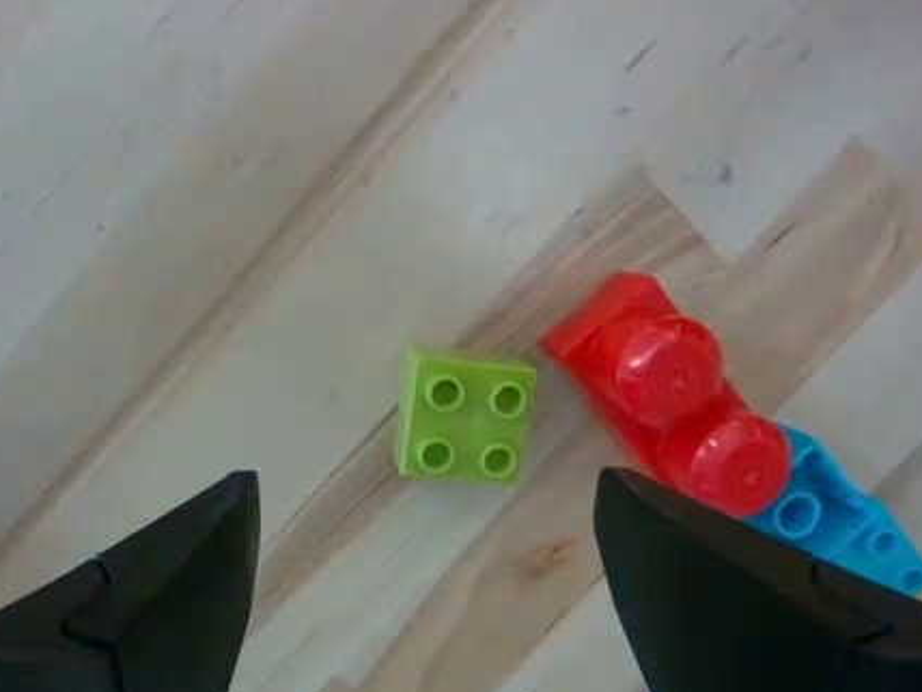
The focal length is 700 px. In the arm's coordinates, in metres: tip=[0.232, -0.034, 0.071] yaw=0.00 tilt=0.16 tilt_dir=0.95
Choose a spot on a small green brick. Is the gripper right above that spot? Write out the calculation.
Small green brick: at (466, 419)
Where the gripper would land: (379, 375)
Gap right in the picture ~ 0.021 m
Gap up in the picture ~ -0.008 m
Picture right, in the arm's axes = (cos(yaw), sin(yaw)) = (cos(0.00), sin(0.00)) = (1.000, 0.000)
Picture up, in the arm's axes = (-sin(yaw), cos(yaw)) = (0.000, 1.000)
Move = gap right * picture right + gap up * picture up = 0.021 * (1.000, 0.000) + (-0.008) * (0.000, 1.000) = (0.021, -0.008) m
Target = tip + move = (0.232, -0.034) + (0.021, -0.008) = (0.253, -0.042) m
Distance to move = sqrt(0.021**2 + (-0.008)**2) = 0.022 m
Lined up (within 0.02 m)? 0.022 >= 0.02, so no
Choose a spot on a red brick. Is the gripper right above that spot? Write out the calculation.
Red brick: at (666, 391)
Where the gripper would land: (379, 375)
Gap right in the picture ~ 0.065 m
Gap up in the picture ~ 0.003 m
Picture right, in the arm's axes = (cos(yaw), sin(yaw)) = (cos(0.00), sin(0.00)) = (1.000, 0.000)
Picture up, in the arm's axes = (-sin(yaw), cos(yaw)) = (0.000, 1.000)
Move = gap right * picture right + gap up * picture up = 0.065 * (1.000, 0.000) + 0.003 * (0.000, 1.000) = (0.065, 0.003) m
Target = tip + move = (0.232, -0.034) + (0.065, 0.003) = (0.297, -0.031) m
Distance to move = sqrt(0.065**2 + 0.003**2) = 0.065 m
Lined up (within 0.02 m)? 0.065 >= 0.02, so no
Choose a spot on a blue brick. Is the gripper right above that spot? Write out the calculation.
Blue brick: at (830, 518)
Where the gripper would land: (379, 375)
Gap right in the picture ~ 0.124 m
Gap up in the picture ~ -0.039 m
Picture right, in the arm's axes = (cos(yaw), sin(yaw)) = (cos(0.00), sin(0.00)) = (1.000, 0.000)
Picture up, in the arm's axes = (-sin(yaw), cos(yaw)) = (0.000, 1.000)
Move = gap right * picture right + gap up * picture up = 0.124 * (1.000, 0.000) + (-0.039) * (0.000, 1.000) = (0.124, -0.039) m
Target = tip + move = (0.232, -0.034) + (0.124, -0.039) = (0.356, -0.073) m
Distance to move = sqrt(0.124**2 + (-0.039)**2) = 0.130 m
Lined up (within 0.02 m)? 0.130 >= 0.02, so no
